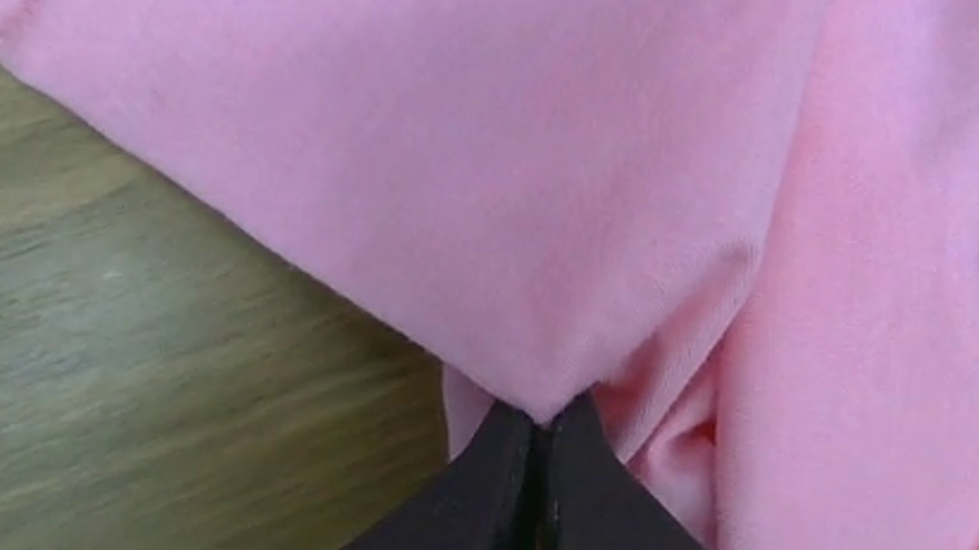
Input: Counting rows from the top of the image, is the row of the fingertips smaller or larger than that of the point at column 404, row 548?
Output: smaller
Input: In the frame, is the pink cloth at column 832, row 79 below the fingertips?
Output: no
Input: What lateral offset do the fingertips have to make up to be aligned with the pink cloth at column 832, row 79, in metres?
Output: right: 0.050 m
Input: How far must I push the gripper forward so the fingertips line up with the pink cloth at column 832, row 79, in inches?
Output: 2.0 in
